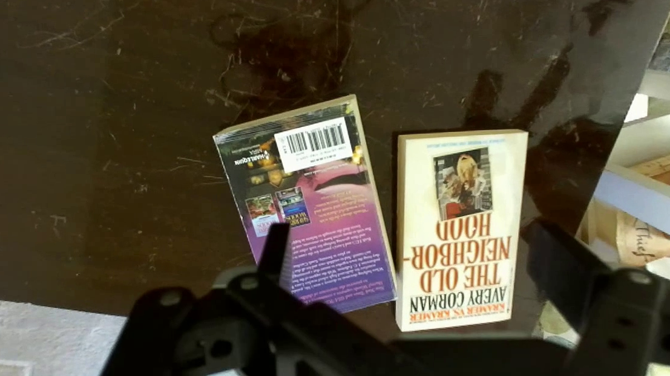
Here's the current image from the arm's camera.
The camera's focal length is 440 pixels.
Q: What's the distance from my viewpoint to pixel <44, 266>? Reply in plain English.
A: Around 14.0 inches.
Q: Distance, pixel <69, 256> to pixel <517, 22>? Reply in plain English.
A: Roughly 15.8 inches in a straight line.
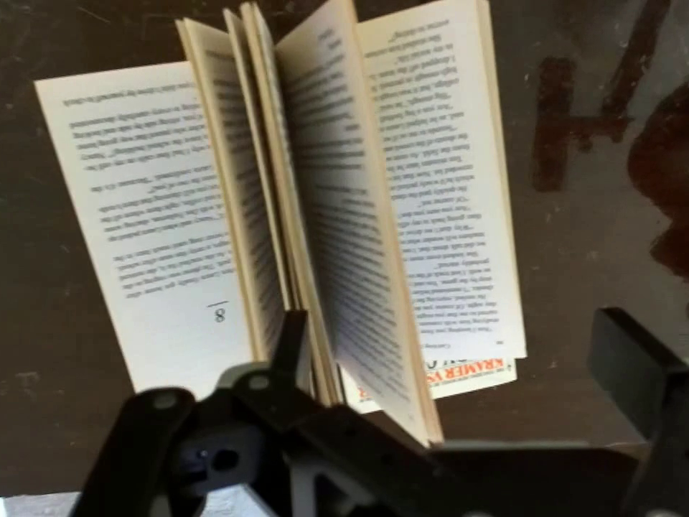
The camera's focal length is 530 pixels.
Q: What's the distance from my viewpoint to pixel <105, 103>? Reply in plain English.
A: Around 9.3 inches.
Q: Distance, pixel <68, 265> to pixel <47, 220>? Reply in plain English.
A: Roughly 1.0 inches in a straight line.
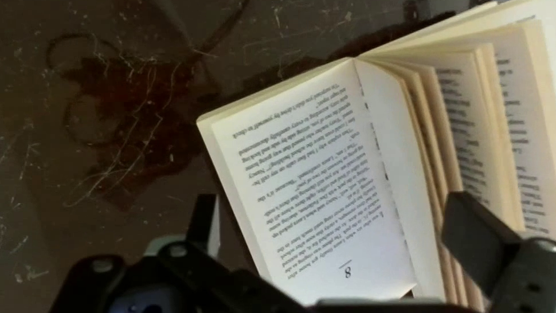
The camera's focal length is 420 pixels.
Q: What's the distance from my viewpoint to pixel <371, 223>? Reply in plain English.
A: Around 10.8 inches.
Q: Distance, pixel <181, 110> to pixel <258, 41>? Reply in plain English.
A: Roughly 2.5 inches in a straight line.
